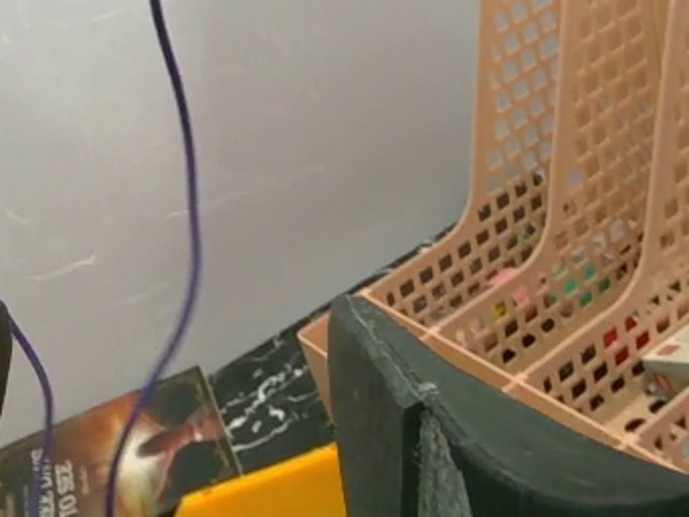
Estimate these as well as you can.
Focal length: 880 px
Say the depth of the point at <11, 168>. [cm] The camera is 68.2 centimeters from the point at <11, 168>.
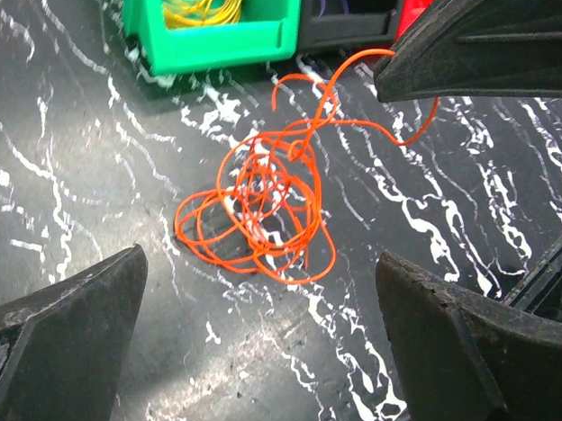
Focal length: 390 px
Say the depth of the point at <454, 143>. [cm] The camera is 42.0 centimeters from the point at <454, 143>.
